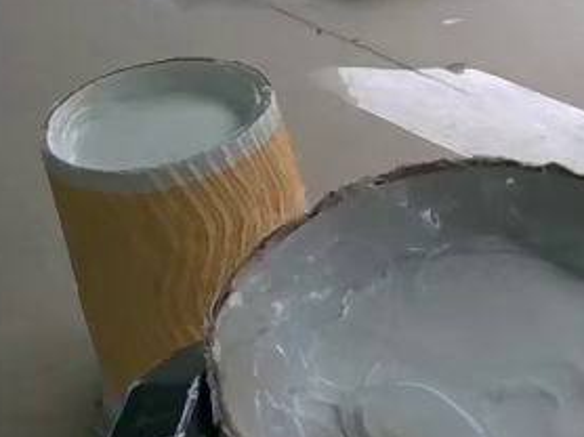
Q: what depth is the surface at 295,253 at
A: approx. 0.089 m
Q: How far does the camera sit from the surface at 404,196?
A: approx. 0.093 m
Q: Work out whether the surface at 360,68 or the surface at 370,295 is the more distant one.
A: the surface at 360,68
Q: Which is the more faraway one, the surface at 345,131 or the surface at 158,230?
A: the surface at 345,131
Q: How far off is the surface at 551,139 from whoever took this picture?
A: approx. 0.305 m
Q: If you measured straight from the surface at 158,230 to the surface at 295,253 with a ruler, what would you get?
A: approx. 0.100 m
